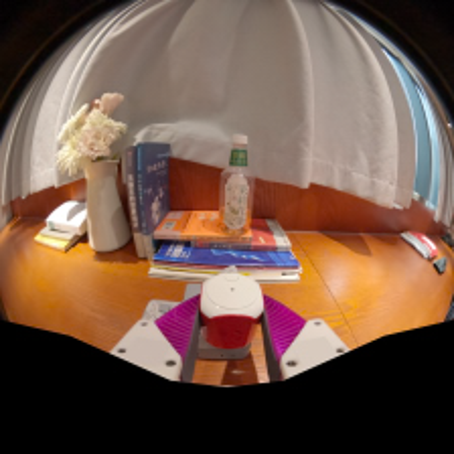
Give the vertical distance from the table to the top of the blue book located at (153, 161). 0.231 metres
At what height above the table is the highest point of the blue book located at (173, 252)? 0.028 metres
